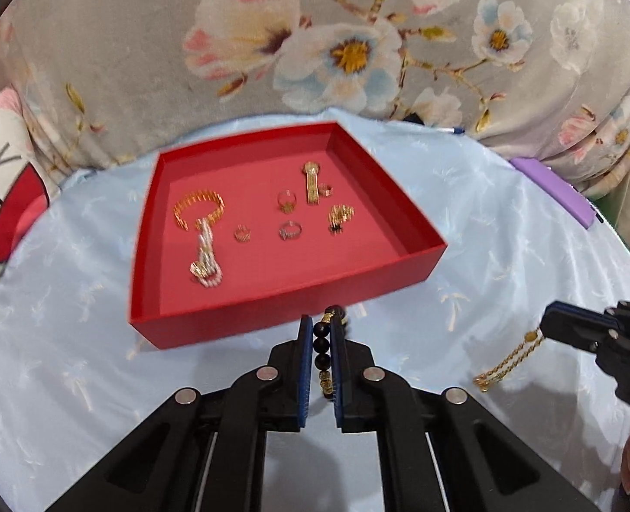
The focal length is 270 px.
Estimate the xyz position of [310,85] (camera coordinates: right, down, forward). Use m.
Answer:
(-0.010, -0.285, 0.379)

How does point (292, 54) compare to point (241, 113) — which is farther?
point (241, 113)

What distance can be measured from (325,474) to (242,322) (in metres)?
0.117

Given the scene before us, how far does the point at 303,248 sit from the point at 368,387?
0.185m

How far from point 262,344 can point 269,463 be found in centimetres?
8.8

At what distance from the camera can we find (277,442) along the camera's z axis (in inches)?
5.39

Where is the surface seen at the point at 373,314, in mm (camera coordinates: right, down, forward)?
(47, 47, 207)

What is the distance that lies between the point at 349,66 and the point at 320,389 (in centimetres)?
44.8

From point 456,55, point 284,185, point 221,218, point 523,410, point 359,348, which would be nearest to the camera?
point 359,348

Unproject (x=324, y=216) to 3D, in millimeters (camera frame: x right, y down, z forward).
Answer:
(10, -42, 279)

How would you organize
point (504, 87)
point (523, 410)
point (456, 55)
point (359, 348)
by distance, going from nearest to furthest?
point (359, 348) < point (523, 410) < point (456, 55) < point (504, 87)

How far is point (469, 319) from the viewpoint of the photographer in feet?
0.663

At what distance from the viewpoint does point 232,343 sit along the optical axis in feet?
0.608

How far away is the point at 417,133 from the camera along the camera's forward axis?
0.415 meters

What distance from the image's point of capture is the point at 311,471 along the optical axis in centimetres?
12.4

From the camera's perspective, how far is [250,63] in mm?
325

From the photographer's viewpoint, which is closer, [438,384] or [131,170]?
[438,384]

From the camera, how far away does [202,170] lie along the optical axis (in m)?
0.320

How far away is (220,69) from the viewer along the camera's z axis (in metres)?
0.321

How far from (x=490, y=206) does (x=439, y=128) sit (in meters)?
0.246

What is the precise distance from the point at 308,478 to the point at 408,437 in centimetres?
11.7

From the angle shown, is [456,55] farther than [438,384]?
Yes

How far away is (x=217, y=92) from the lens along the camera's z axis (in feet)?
1.161
